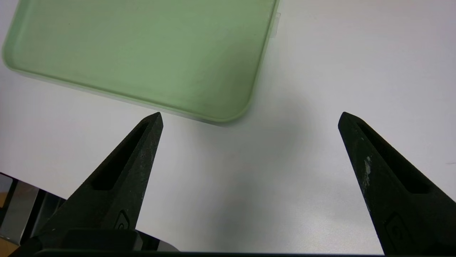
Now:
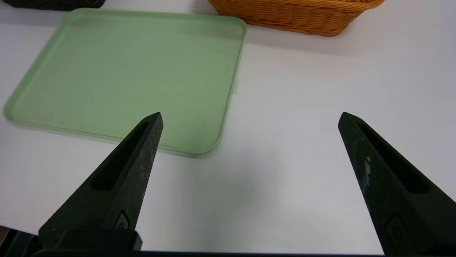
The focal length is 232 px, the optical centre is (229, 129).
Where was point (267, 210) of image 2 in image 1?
[305, 198]
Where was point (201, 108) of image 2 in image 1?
[228, 58]
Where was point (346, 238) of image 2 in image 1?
hidden
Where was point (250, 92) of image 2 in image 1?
[296, 35]
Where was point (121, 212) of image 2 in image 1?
on the gripper
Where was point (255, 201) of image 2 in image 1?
[292, 186]
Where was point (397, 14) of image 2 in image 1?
out of view
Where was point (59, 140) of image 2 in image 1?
[65, 94]
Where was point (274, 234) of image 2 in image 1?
[312, 228]
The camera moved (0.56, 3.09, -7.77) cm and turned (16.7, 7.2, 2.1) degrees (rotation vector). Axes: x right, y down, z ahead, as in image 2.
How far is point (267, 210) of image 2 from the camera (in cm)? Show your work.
Same point in image 1: (305, 198)
Lens distortion: small
With the camera's turn undone = (305, 198) rotated by (-16.7, -7.2, -2.1) degrees = (286, 274)
Parallax in y = 274 - 210 = 64 px
Pixels from centre = 274 - 129 = 145 px
Depth = (focal length × move down - pixels from centre × move ahead) / parallax = (232 × 3.09 - 145 × (-7.77)) / 64 = (716.88 - (-1126.65)) / 64 = 1843.53 / 64 = 28.8 cm
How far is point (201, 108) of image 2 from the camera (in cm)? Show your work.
Same point in image 1: (228, 58)
Lens distortion: small
With the camera's turn undone = (228, 58) rotated by (-16.7, -7.2, -2.1) degrees = (198, 128)
Parallax in y = 128 - 108 = 20 px
Pixels from centre = 128 - 129 = -1 px
Depth = (focal length × move down - pixels from centre × move ahead) / parallax = (232 × 3.09 - (-1) × (-7.77)) / 20 = (716.88 - 7.77) / 20 = 709.11 / 20 = 35.5 cm
